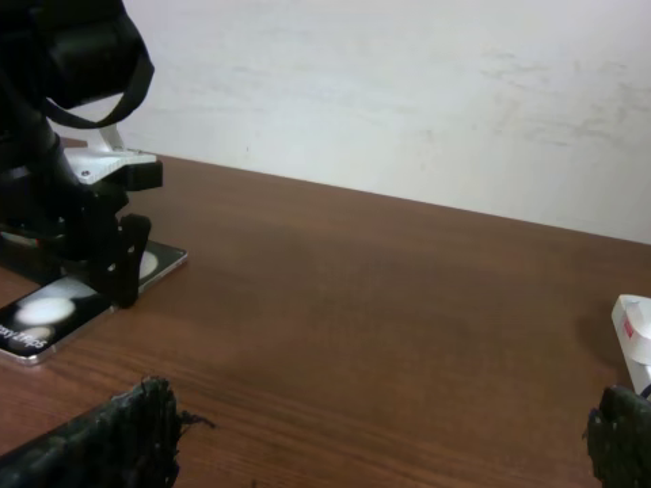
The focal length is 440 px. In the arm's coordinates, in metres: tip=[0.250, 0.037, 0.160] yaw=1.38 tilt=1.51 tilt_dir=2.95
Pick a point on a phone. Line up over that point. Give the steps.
Phone: at (30, 327)
Going straight down, the gripper lands: below the image
Offset right in the image ≈ -0.265 m
Offset up in the image ≈ 0.195 m
Image right, in the arm's axes = (cos(yaw), sin(yaw)) = (cos(1.38), sin(1.38)) = (0.190, 0.982)
Image up, in the arm's axes = (-sin(yaw), cos(yaw)) = (-0.982, 0.190)
Move = offset right × image right + offset up × image up = -0.265 × (0.190, 0.982) + 0.195 × (-0.982, 0.190) = (-0.242, -0.223) m
Goal = tip + move = (0.250, 0.037) + (-0.242, -0.223) = (0.008, -0.186) m
Length of the move = √((-0.242)² + (-0.223)²) = 0.329 m
Lined up before the move (within 0.02 m)? 0.329 ≥ 0.02, so no
